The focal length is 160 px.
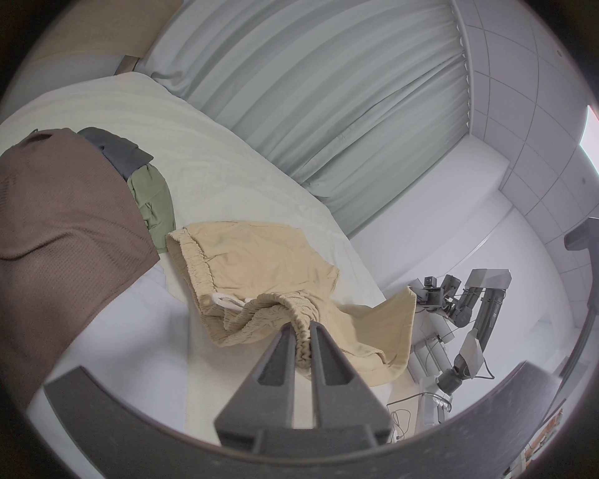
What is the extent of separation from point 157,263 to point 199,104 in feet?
3.570

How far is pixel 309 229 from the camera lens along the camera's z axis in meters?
0.742

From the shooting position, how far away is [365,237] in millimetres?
2237

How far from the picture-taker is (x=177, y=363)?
0.359ft

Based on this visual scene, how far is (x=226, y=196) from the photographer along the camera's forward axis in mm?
386

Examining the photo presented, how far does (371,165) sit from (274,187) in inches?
48.51

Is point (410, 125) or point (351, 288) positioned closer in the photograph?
point (351, 288)

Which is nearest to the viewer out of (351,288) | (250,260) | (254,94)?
(250,260)

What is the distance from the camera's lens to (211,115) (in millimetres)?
777

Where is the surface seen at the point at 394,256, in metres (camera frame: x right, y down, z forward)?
(1.295, 0.227, 2.006)

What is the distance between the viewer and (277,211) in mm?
589

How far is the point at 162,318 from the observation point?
120 millimetres

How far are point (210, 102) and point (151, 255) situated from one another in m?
1.096

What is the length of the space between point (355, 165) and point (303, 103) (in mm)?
769

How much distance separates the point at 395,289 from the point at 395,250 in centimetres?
61.5

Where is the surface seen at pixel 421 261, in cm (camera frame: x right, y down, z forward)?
(172.9, 30.5, 193.8)

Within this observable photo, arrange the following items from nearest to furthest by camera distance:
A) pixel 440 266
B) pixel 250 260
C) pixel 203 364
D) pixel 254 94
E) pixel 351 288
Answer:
pixel 203 364
pixel 250 260
pixel 351 288
pixel 254 94
pixel 440 266

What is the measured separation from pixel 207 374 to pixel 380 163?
1.930 meters

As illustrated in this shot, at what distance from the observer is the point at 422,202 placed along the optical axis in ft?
6.058

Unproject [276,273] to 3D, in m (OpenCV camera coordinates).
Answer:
(-0.045, 0.065, 0.311)

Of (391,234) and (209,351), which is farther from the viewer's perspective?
(391,234)

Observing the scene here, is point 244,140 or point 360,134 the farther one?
point 360,134

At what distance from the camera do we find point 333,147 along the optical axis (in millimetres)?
1223
